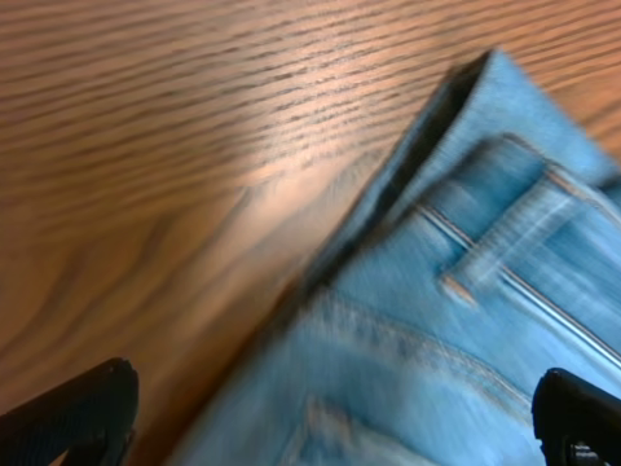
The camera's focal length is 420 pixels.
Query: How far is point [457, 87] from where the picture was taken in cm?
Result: 16.7 centimetres
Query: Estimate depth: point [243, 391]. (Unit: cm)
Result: 15.2 centimetres
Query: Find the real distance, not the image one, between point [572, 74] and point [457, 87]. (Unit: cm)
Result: 5.6 centimetres
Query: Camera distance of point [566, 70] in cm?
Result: 17.4 centimetres
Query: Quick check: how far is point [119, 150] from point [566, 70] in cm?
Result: 18.3 centimetres
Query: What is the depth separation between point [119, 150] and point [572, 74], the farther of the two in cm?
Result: 2.5 centimetres
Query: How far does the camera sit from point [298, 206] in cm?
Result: 16.4 centimetres
